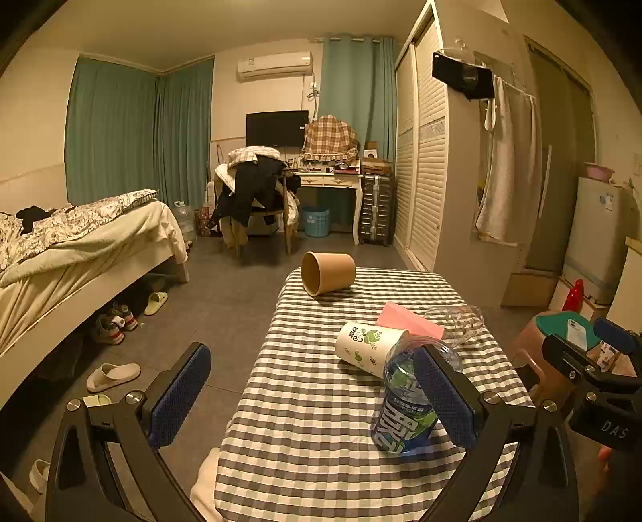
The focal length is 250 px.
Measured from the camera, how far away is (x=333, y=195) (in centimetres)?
262.5

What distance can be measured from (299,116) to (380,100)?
92.4cm

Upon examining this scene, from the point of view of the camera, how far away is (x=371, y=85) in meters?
2.084

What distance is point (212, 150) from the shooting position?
269.9cm

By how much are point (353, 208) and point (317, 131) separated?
0.950 m

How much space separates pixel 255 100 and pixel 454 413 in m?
3.194

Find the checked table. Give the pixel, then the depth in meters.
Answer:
[321,441], 0.210 meters

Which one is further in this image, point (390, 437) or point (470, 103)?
point (470, 103)

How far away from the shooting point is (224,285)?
5.288 feet

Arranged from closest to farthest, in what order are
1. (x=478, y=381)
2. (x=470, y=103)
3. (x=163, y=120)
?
(x=478, y=381), (x=470, y=103), (x=163, y=120)

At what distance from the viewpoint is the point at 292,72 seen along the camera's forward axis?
2150 millimetres

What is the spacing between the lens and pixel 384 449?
19.8cm

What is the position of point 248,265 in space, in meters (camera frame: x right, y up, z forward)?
(-0.504, 0.076, 1.937)

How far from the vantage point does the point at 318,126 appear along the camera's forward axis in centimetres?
233.0

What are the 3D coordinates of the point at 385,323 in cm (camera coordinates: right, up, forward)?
(10.1, -6.5, 32.3)

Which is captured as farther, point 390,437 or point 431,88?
point 431,88

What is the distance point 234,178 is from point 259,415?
1.728m

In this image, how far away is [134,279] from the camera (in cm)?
110.2
